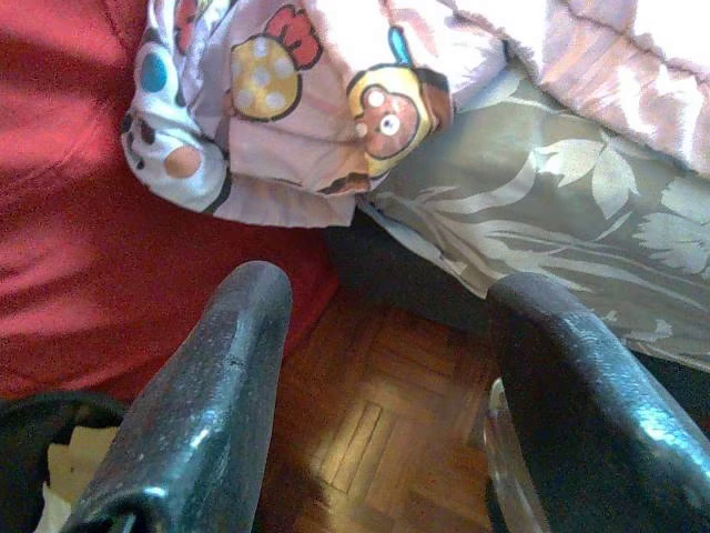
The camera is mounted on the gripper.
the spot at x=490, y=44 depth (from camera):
309 mm
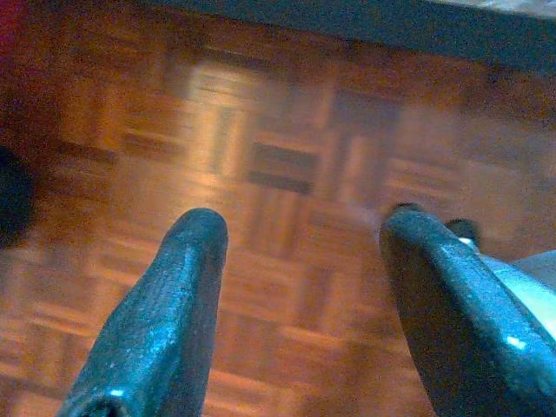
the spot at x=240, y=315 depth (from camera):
684 mm
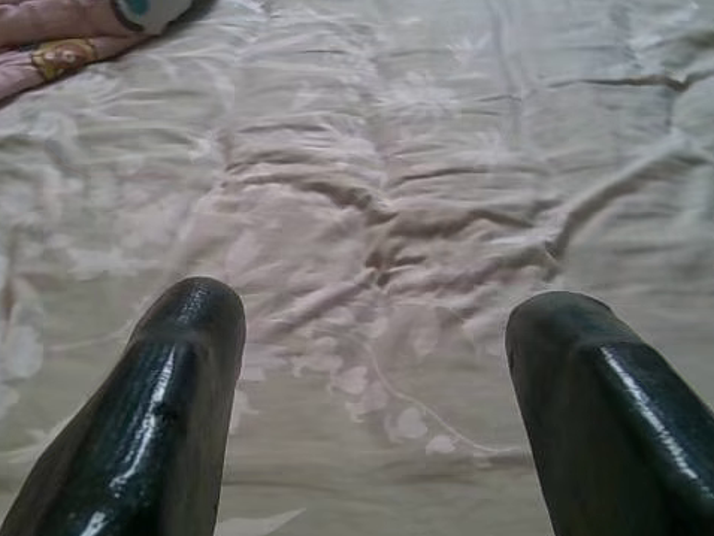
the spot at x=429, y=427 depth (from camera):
358 mm
